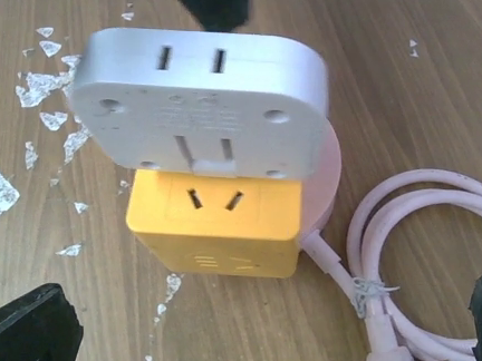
Would the white plug near x=199, y=100 need to be moved right to sit directly in line with the unmoving gripper? Reply YES or NO.
YES

State whether the yellow socket near x=215, y=223 appears to the left or right of the gripper in the photo.
left

Does moving the gripper forward 40 millimetres result in the fingertips stopping short of the white plug near x=199, y=100? Reply YES or NO.
NO

Which vertical direction in the frame gets the yellow socket near x=215, y=223 over to the white plug near x=199, y=100?
up

